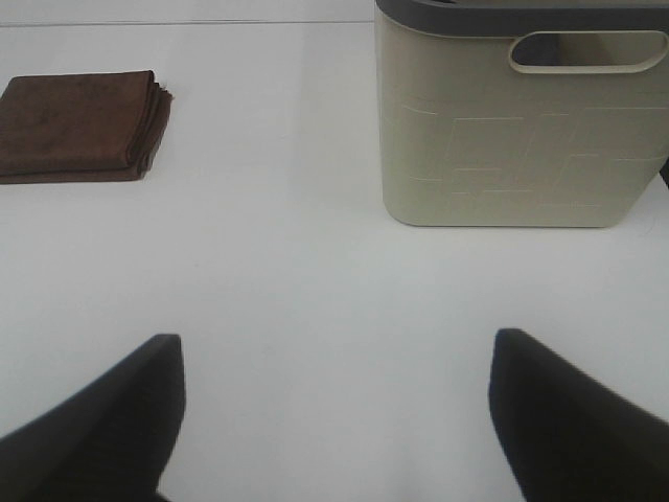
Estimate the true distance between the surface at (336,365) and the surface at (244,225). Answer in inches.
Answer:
6.4
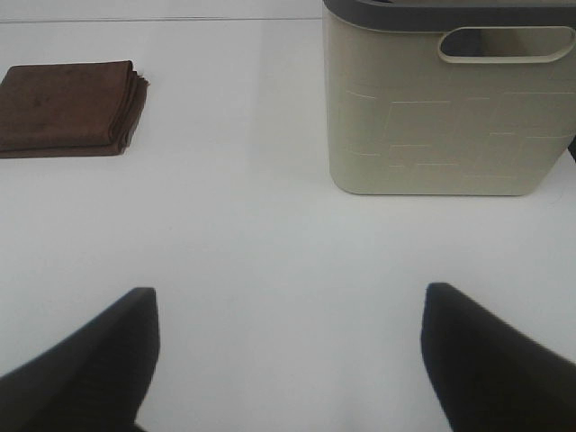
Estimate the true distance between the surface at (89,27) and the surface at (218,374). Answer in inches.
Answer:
23.2
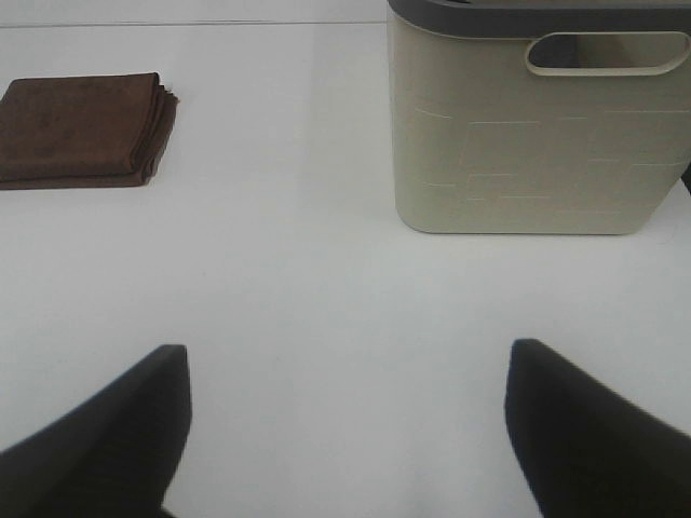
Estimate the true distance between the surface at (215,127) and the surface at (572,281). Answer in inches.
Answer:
15.0
